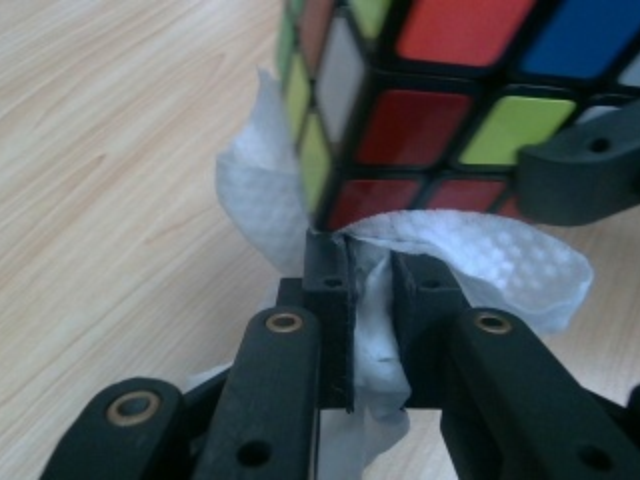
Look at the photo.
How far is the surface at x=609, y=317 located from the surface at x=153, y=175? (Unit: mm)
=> 226
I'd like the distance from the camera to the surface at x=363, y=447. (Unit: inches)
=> 3.6
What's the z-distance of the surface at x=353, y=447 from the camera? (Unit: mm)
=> 90
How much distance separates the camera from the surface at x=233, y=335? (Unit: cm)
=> 18.3
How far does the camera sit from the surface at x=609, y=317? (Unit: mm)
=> 189
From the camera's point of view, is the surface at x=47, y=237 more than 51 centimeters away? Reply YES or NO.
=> NO.
